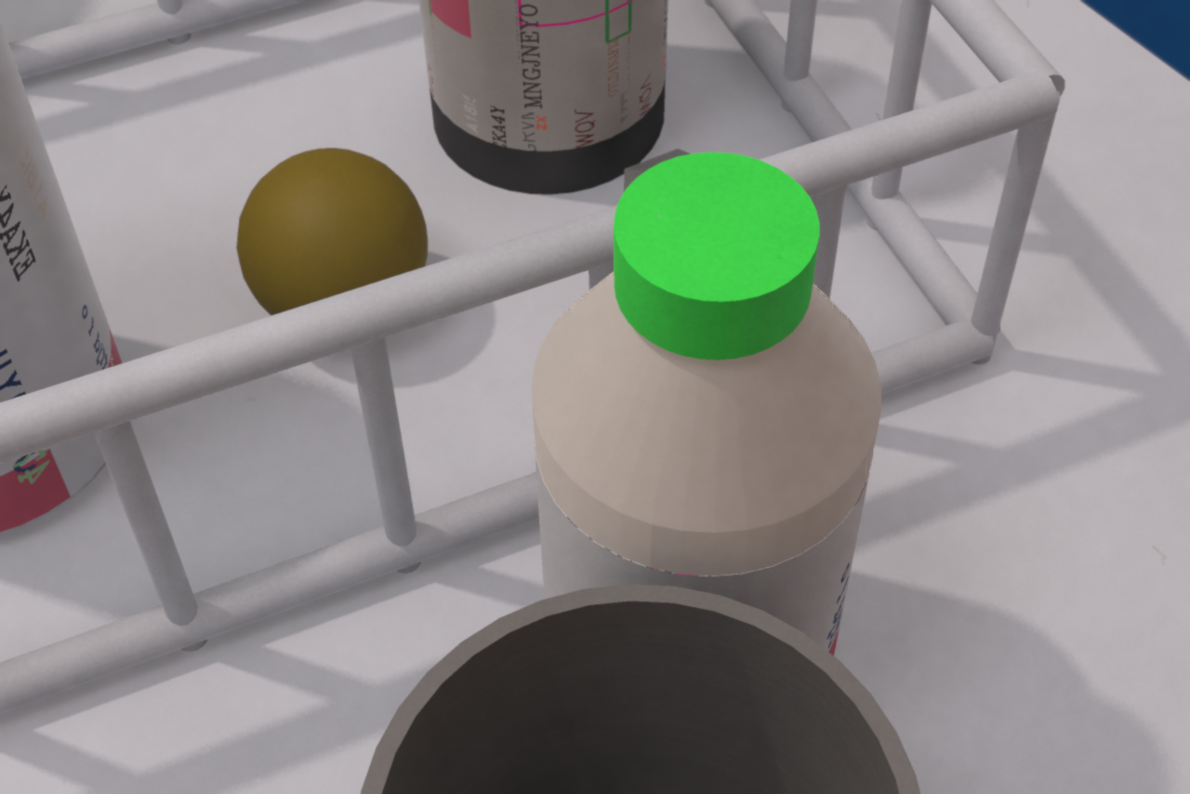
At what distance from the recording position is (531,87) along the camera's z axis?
0.405 metres

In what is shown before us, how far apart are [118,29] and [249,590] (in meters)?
0.182

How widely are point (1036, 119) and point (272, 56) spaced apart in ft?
0.718

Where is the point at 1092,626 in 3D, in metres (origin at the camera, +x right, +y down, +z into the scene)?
(0.102, 0.047, 0.355)

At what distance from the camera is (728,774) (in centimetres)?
30.4

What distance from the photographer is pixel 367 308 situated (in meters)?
0.300

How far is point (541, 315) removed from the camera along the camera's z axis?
40.8 cm

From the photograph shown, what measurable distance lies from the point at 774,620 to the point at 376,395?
0.304 ft

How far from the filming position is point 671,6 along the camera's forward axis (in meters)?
0.476

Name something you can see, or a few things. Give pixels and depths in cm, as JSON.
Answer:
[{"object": "ball", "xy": [327, 229], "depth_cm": 37.2}]

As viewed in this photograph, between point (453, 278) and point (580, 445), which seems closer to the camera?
point (580, 445)

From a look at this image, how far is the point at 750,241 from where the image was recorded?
251 mm

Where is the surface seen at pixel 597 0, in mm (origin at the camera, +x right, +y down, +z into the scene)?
(1, -89, 388)

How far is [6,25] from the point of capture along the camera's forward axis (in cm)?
47.4

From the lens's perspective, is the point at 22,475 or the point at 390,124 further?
the point at 390,124

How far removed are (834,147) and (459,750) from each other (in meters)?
0.130

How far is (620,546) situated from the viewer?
27.6 centimetres

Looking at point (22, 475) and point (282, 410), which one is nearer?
point (22, 475)
